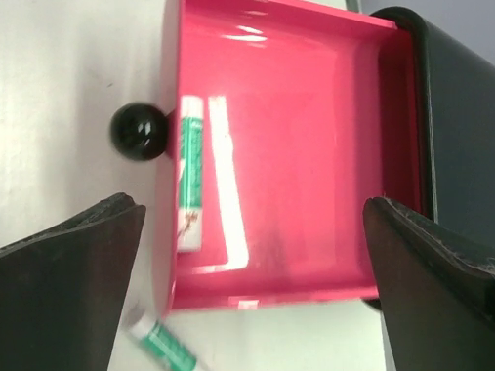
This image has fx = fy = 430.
the green-and-white tube at pixel column 191, row 106 separation from fingertips:
92 mm
the black knob at pixel column 140, row 121 separation from fingertips:
82 mm
